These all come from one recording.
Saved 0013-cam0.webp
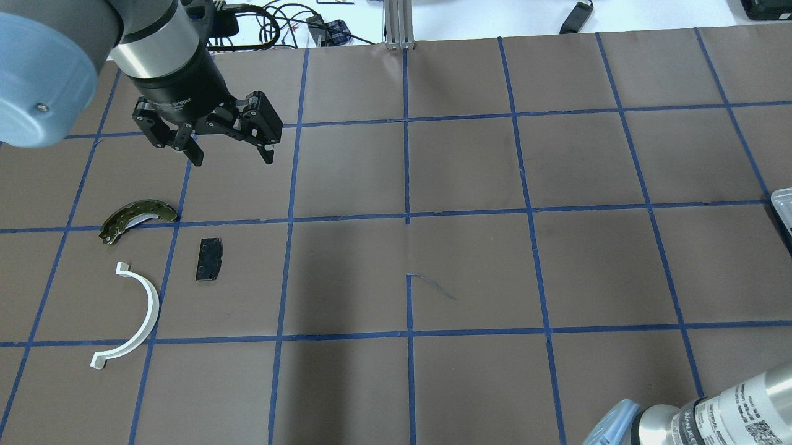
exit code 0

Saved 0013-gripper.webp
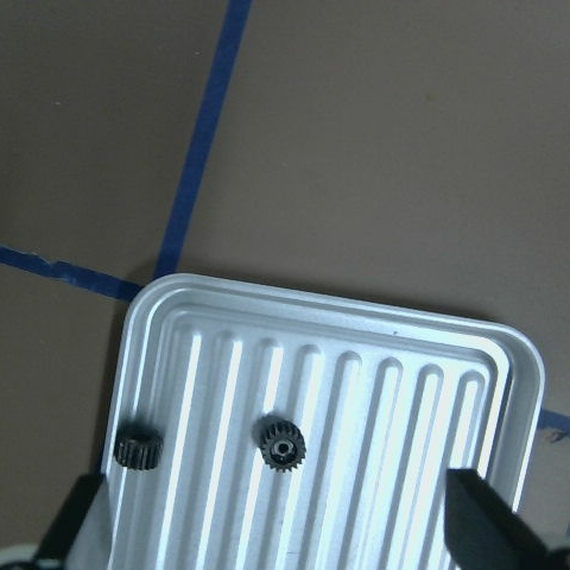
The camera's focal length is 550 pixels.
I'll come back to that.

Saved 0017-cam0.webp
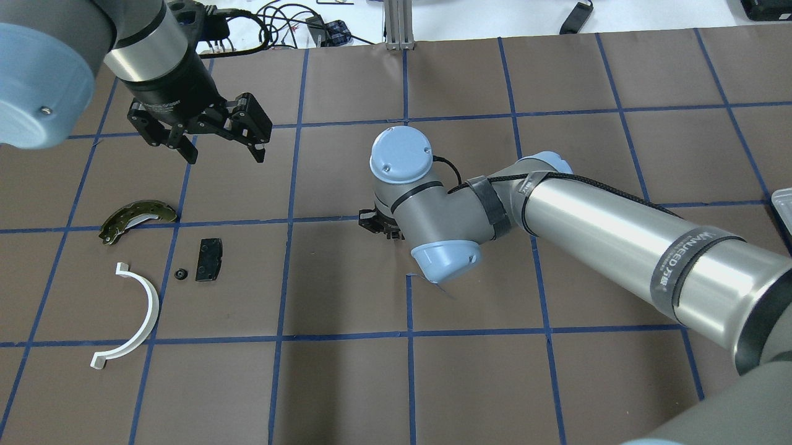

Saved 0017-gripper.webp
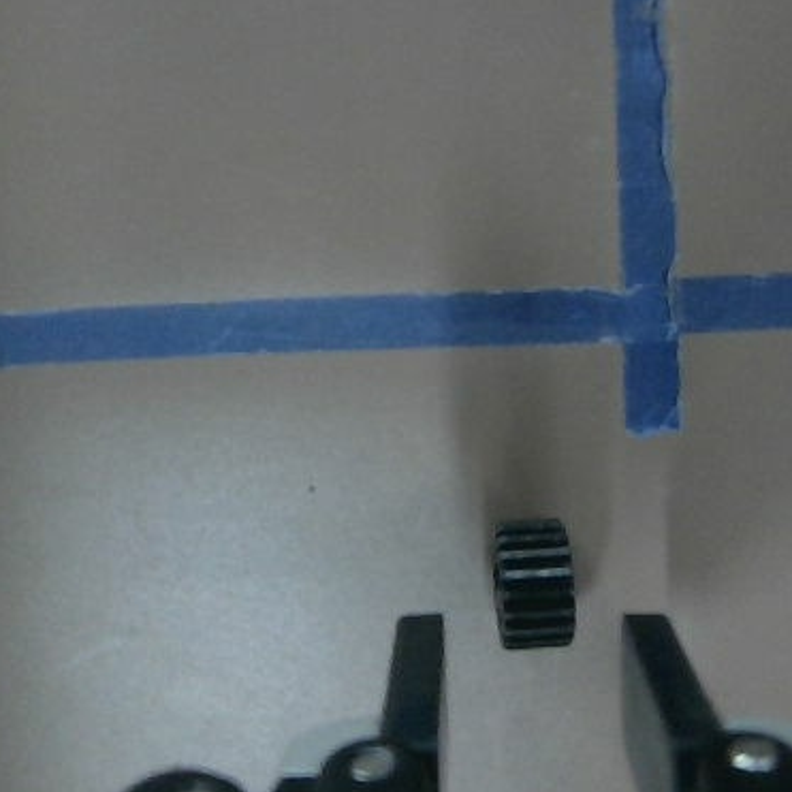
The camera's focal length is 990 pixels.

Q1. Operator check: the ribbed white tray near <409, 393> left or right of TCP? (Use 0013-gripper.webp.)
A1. Right, as far as I can tell.

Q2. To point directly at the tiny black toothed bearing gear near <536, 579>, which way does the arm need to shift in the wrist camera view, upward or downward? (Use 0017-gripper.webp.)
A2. Looks like up.

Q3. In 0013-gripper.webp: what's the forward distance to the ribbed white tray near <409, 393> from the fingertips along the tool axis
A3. I'd say 11.1 cm.

